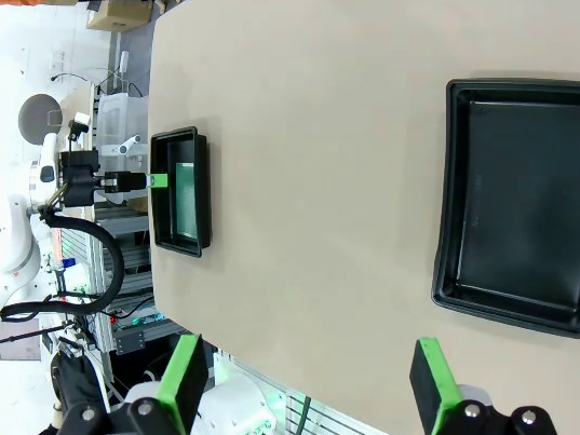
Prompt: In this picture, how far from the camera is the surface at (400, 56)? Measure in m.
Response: Somewhere near 0.344 meters.

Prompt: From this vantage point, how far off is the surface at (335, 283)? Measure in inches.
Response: The surface at (335, 283) sits about 16.7 inches away.

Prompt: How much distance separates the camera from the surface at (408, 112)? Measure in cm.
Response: I'd say 34.5 centimeters.

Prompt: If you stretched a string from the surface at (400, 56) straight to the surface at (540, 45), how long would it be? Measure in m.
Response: Around 0.137 meters, point to point.

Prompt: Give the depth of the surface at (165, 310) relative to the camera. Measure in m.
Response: I'd say 0.725 meters.

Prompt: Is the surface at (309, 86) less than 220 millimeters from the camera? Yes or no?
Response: No.

